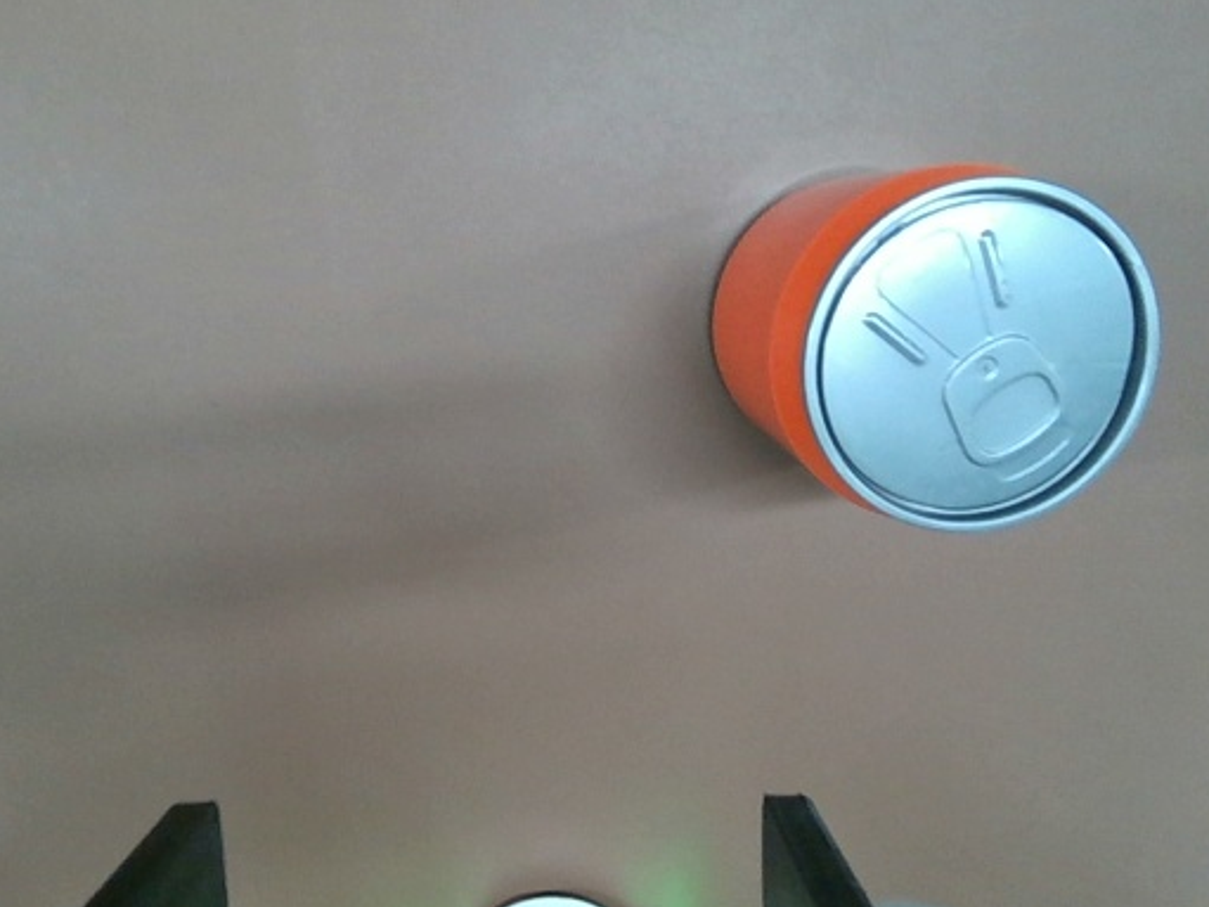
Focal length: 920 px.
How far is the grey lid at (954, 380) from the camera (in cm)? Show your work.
Actual size: about 16.1 cm
Endpoints: (851, 484), (1112, 223)
Size in the image = sqrt((1112 - 851)^2 + (484 - 223)^2) = 369 px
Distance = focal length * actual size / size in the image = 920 * 16.1 / 369 = 40.1 cm
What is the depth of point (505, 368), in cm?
62.9
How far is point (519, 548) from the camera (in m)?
0.664
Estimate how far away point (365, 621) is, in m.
0.682
